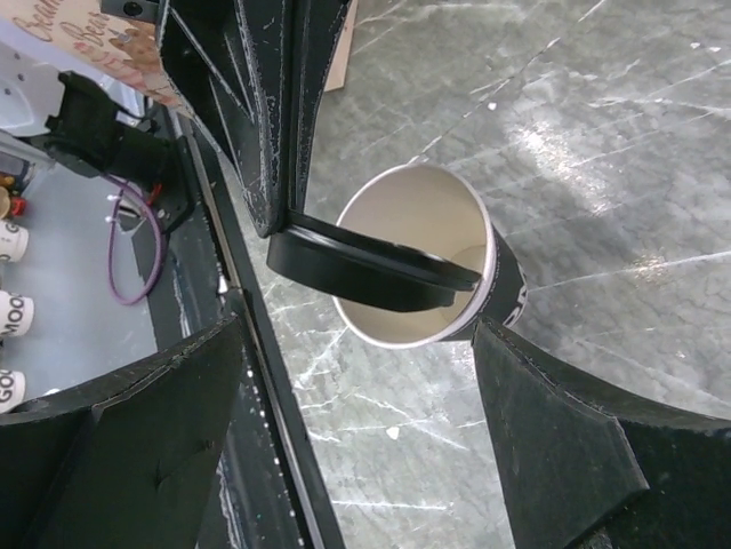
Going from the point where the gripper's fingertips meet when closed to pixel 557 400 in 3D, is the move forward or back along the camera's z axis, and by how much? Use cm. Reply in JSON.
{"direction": "back", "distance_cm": 6.8}

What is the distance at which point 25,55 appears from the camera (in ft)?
1.341

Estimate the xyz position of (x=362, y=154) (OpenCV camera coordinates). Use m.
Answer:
(-0.010, -0.100, 0.386)

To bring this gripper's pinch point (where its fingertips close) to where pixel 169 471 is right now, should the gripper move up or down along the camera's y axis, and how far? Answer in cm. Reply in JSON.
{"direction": "down", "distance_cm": 2.5}

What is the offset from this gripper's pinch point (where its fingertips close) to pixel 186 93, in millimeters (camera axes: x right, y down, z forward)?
(-64, -84, 15)

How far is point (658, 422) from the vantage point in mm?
63

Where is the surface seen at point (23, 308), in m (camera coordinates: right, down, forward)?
(-0.540, 0.056, 0.684)

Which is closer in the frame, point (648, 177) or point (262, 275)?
point (648, 177)

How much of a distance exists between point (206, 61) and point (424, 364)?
0.230 m

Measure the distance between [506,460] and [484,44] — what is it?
322 millimetres

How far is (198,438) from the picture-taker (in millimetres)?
111

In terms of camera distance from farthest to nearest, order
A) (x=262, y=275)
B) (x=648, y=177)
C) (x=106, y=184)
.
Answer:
1. (x=106, y=184)
2. (x=262, y=275)
3. (x=648, y=177)

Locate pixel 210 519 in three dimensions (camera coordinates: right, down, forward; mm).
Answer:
(-142, 215, 386)

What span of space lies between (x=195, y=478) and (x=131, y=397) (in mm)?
39

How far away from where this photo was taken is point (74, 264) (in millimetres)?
648

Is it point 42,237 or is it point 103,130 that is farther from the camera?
point 42,237

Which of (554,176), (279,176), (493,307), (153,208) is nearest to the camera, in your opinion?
(279,176)

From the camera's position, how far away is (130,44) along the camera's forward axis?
15.42 inches

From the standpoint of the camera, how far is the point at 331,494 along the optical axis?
0.333m

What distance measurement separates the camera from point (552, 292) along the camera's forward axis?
0.276m

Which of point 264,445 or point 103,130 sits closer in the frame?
point 264,445

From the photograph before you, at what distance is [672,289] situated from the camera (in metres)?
0.242

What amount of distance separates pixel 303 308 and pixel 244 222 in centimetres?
12.9

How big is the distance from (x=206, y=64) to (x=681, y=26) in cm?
27.5

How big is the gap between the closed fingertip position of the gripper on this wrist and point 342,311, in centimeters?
7.0

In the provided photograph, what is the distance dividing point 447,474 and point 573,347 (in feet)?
0.374

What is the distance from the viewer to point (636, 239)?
256mm
